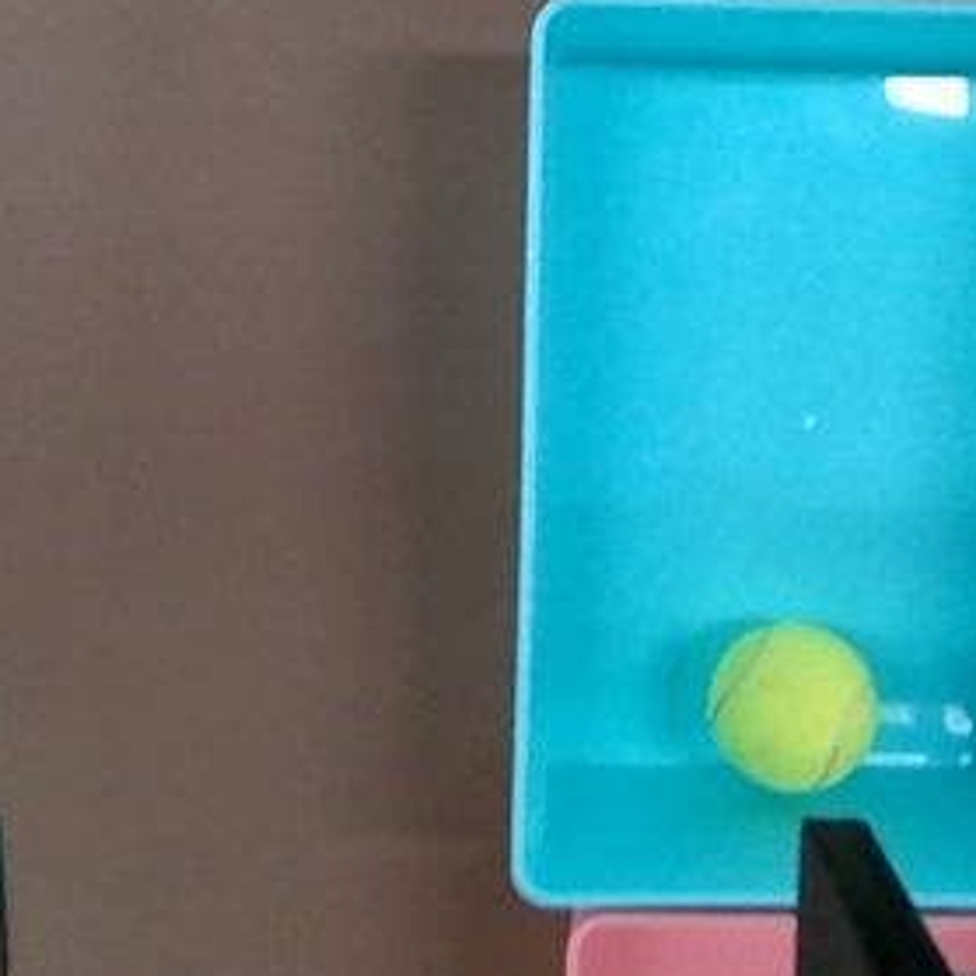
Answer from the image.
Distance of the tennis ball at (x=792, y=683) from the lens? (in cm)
roughly 53.2 centimetres
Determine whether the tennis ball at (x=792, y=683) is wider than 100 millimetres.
no
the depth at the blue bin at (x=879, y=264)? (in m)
roughly 0.556 metres
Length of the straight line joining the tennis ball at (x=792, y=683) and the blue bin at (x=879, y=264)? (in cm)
roughly 17.3 centimetres
